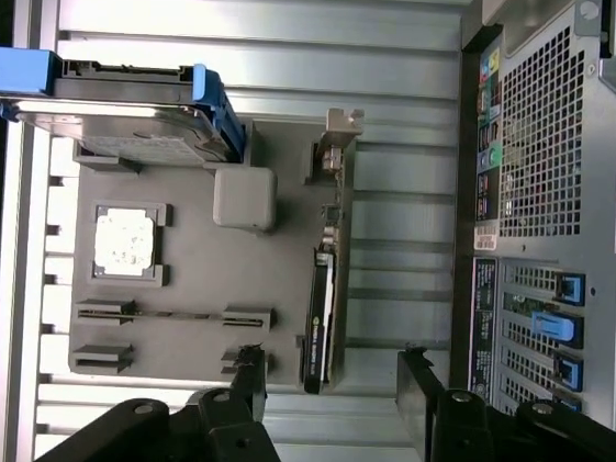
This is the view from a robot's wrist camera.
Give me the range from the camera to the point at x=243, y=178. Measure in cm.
20.4

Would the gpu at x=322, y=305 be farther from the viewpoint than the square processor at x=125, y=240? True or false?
False.

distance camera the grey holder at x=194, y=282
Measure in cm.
34.1

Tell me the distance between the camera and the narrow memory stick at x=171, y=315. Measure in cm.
32.1

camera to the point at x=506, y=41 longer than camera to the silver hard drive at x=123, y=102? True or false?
True.

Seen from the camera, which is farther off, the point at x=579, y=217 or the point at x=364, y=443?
point at x=364, y=443

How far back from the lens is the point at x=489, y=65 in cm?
32.0

